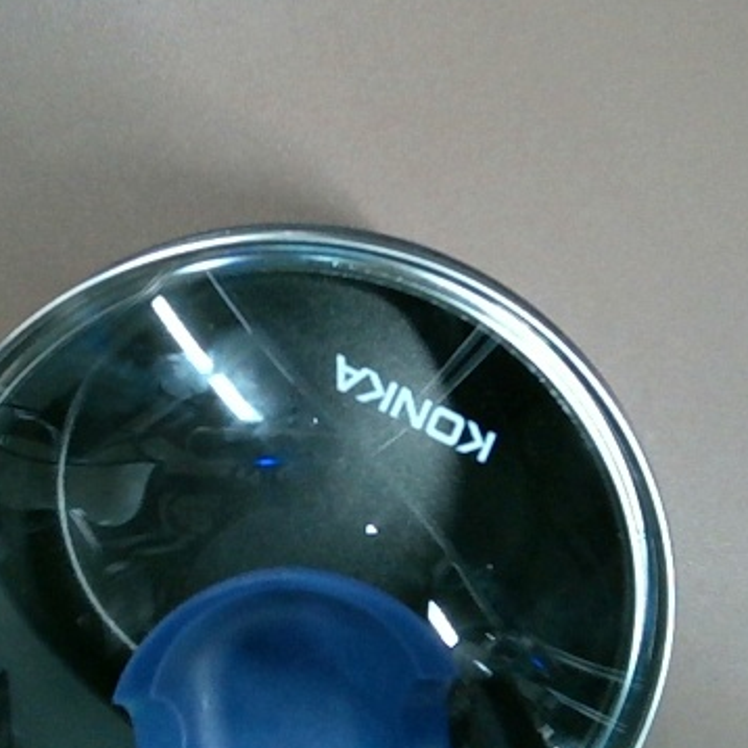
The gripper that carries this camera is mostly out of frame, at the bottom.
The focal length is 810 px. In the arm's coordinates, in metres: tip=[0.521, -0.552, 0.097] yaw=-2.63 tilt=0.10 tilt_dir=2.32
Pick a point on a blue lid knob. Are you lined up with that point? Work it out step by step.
Blue lid knob: pixel (287, 726)
Spot straight below the gripper: (241, 726)
Offset right in the image ≈ 0.009 m
Offset up in the image ≈ 0.009 m
Image right, in the arm's axes = (cos(yaw), sin(yaw)) = (cos(-2.63), sin(-2.63)) = (-0.872, -0.490)
Image up, in the arm's axes = (-sin(yaw), cos(yaw)) = (0.490, -0.872)
Move = offset right × image right + offset up × image up = 0.009 × (-0.872, -0.490) + 0.009 × (0.490, -0.872) = (-0.003, -0.012) m
New position = tip + move = (0.521, -0.552) + (-0.003, -0.012) = (0.518, -0.564) m
Length of the move = √((-0.003)² + (-0.012)²) = 0.012 m
Lined up (within 0.02 m)? 0.012 < 0.02, so yes
